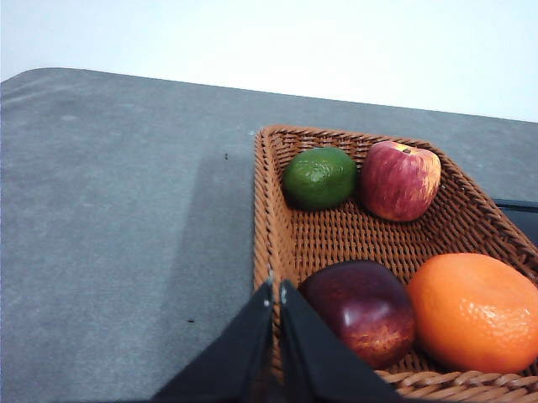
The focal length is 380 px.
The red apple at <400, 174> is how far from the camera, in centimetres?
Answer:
Around 33cm.
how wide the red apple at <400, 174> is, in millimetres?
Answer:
About 69mm, judging by the image.
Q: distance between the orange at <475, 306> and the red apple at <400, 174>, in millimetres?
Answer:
Close to 148mm.
